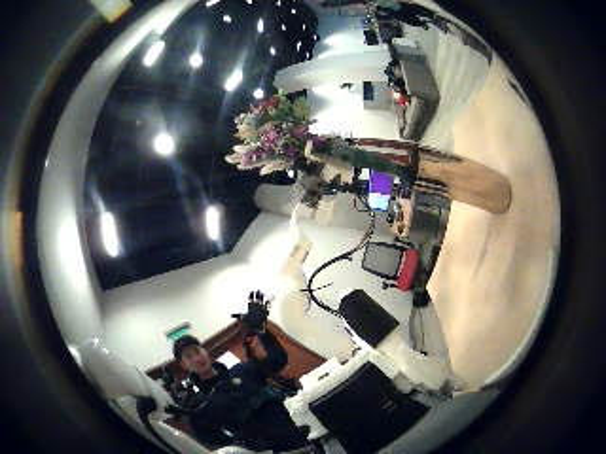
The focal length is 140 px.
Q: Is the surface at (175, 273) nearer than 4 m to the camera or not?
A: Yep.
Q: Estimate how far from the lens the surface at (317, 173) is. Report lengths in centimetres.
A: That's 31.7 cm.
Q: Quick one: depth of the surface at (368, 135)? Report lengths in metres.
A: It's about 3.078 m away.
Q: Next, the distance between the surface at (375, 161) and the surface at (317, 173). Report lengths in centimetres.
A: My estimate is 14.5 cm.
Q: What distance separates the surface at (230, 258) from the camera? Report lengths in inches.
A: 106.3 in.
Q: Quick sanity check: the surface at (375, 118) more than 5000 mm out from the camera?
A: Nope.
